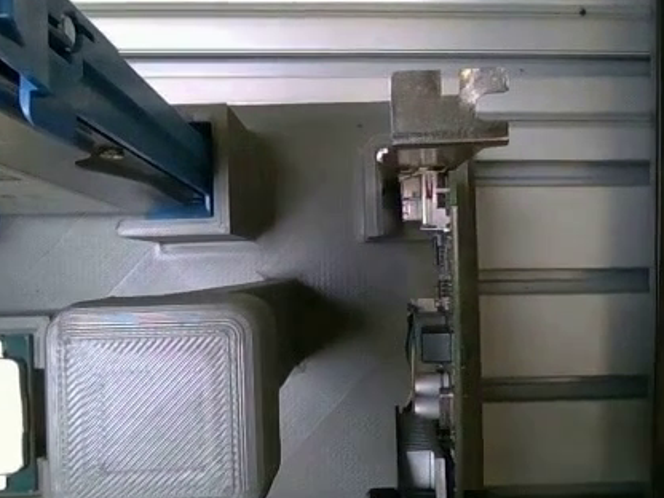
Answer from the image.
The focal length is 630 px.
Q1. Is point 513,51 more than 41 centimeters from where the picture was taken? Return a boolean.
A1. false

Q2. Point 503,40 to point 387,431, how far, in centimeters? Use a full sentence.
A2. The real-world distance between point 503,40 and point 387,431 is approximately 14.5 centimeters.

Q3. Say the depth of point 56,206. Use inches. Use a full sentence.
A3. Point 56,206 lies at roughly 7.7 inches from the camera.

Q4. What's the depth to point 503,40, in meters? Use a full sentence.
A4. The distance from the camera to point 503,40 is 0.224 meters.

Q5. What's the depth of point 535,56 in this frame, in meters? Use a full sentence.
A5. The camera is separated from point 535,56 by 0.223 meters.

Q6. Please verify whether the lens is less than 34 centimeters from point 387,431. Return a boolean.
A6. true

